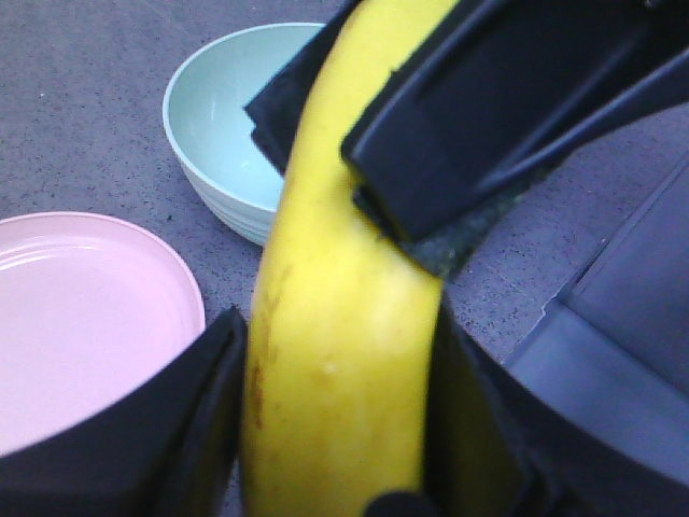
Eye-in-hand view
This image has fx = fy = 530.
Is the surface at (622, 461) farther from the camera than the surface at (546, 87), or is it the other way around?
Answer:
the surface at (546, 87)
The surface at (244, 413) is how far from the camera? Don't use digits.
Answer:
ten centimetres
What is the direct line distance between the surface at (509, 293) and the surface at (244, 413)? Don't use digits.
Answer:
thirty-one centimetres
